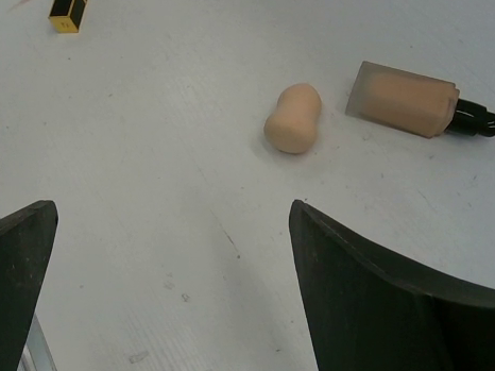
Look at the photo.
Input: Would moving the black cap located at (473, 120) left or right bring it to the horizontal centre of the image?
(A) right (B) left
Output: B
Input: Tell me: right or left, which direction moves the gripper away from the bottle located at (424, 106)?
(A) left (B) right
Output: A
